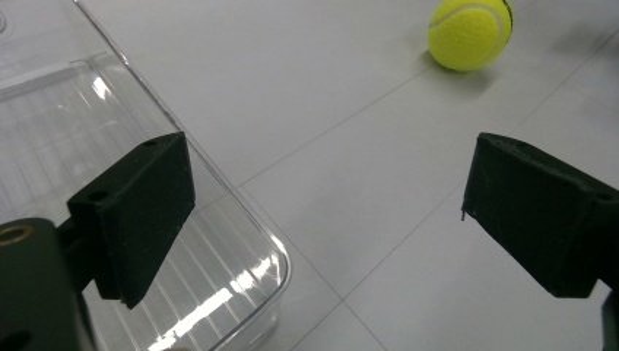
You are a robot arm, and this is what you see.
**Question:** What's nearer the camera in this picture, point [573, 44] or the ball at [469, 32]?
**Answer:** It looks like the ball at [469, 32] is nearer.

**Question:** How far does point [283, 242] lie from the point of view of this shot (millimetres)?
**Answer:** About 182 mm from the camera.

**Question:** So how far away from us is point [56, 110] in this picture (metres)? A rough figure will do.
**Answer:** About 0.22 m from the camera.

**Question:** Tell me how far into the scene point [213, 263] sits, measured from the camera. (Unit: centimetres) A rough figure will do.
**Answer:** Somewhere near 17 cm.

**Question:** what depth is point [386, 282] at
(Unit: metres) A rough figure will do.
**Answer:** Close to 0.18 m.

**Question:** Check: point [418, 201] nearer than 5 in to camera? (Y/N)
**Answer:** N

